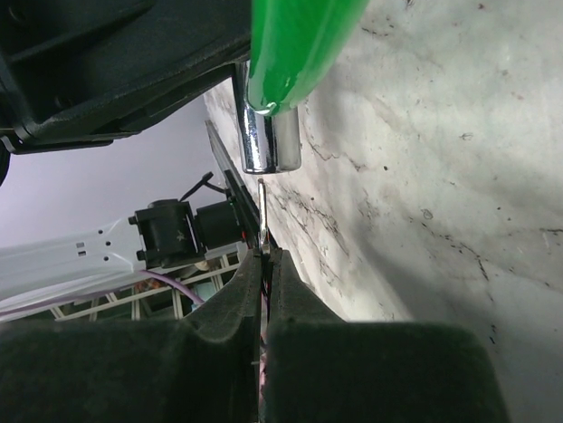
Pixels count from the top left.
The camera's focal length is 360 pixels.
Length of the straight line joining point (x=21, y=110) and the chrome barrel at (x=264, y=141)?
[A] 77 mm [B] 51 mm
[A]
How far off is point (x=511, y=148) from whoever took this picture?
[A] 65 mm [B] 220 mm [C] 120 mm [D] 404 mm
[A]
Find the depth of the chrome barrel at (x=264, y=141).
[A] 191 mm [B] 46 mm [C] 74 mm [D] 119 mm
[D]
Between point (x=214, y=307) and point (x=279, y=168), what's the distance?
[A] 242 mm [B] 507 mm [C] 55 mm [D] 115 mm
[C]
What's the additional depth of point (x=245, y=138) compared with point (x=214, y=307)?
[A] 127 mm [B] 34 mm [C] 66 mm [D] 246 mm
[B]
closest to cam between point (x=133, y=307) and point (x=181, y=22)?
[A] point (x=181, y=22) [B] point (x=133, y=307)
[A]
